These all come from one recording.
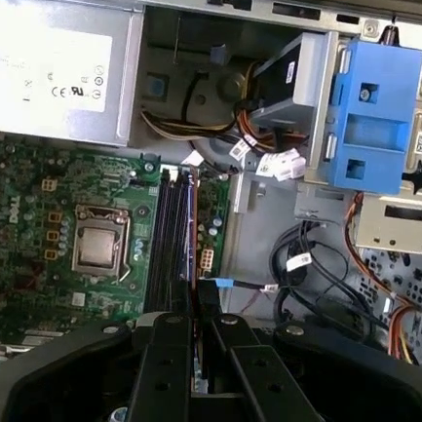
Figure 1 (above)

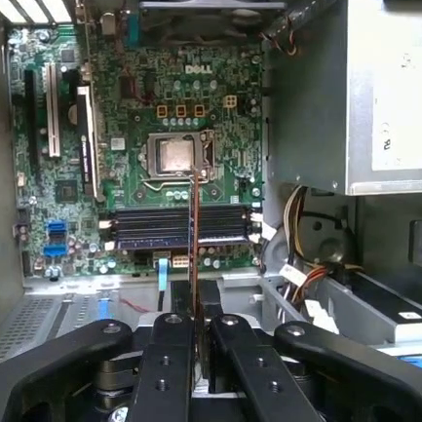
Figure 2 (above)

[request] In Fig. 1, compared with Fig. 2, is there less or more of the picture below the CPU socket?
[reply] Less
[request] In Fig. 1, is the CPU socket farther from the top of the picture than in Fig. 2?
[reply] Yes
